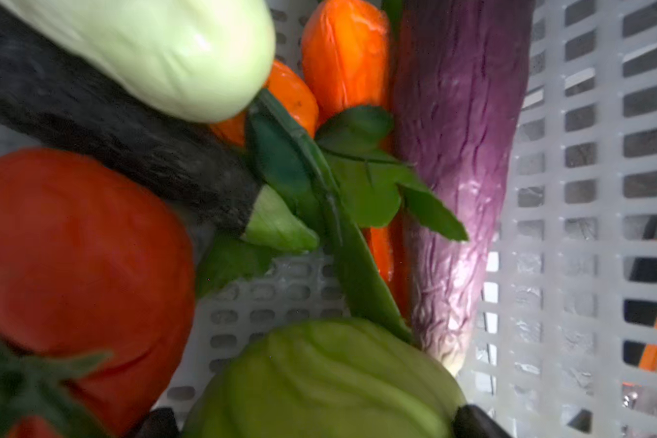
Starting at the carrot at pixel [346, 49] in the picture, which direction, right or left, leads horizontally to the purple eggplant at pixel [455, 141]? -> right
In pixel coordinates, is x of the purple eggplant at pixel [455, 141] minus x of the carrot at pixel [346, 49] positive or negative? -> positive
